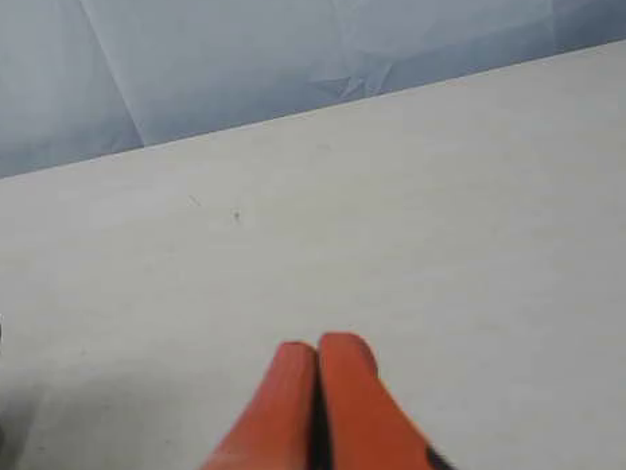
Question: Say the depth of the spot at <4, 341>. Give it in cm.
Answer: 45.6 cm

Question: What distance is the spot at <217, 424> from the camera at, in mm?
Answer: 354 mm

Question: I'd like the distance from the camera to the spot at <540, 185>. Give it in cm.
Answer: 47.0 cm

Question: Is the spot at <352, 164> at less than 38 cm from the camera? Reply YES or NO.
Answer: NO

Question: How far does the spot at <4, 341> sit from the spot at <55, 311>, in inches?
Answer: 1.4 in

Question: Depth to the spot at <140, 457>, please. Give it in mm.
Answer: 348 mm

